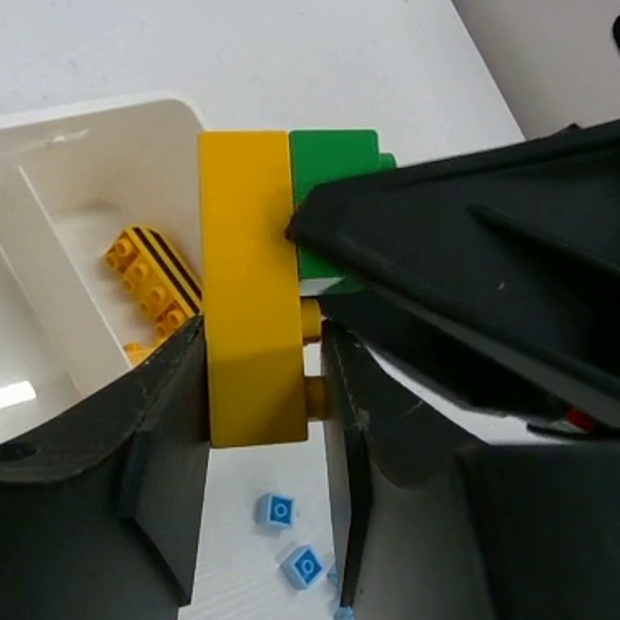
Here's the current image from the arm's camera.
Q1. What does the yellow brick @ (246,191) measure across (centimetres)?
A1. 1.9cm

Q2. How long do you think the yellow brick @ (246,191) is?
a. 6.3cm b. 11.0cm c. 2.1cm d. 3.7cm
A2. a. 6.3cm

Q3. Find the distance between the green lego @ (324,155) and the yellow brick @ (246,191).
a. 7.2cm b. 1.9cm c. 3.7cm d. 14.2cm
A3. b. 1.9cm

